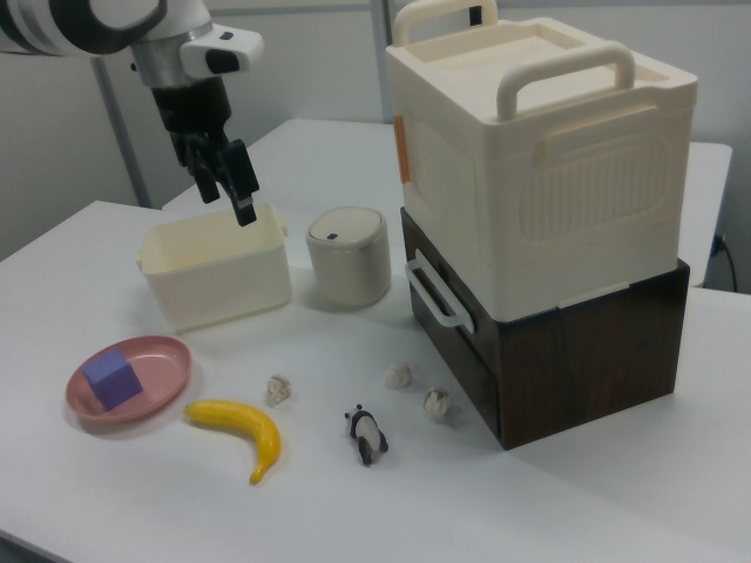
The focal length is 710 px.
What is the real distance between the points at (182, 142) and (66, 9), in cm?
25.7
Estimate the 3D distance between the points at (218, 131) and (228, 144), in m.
0.027
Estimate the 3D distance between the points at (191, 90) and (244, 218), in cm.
14.9
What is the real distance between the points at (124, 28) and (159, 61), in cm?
7.8
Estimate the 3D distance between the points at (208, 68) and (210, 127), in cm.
6.6
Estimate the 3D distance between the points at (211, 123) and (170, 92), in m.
0.055
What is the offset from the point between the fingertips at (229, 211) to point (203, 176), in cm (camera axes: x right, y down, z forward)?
-3.3, -4.4, 1.1
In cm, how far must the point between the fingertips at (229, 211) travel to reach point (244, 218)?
5.6
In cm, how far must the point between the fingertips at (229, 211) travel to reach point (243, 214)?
5.8
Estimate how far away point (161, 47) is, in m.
0.699
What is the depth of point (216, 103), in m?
0.755
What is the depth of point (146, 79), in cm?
73.0
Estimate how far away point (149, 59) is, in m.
0.709
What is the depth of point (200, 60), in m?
0.711
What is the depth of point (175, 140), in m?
0.845
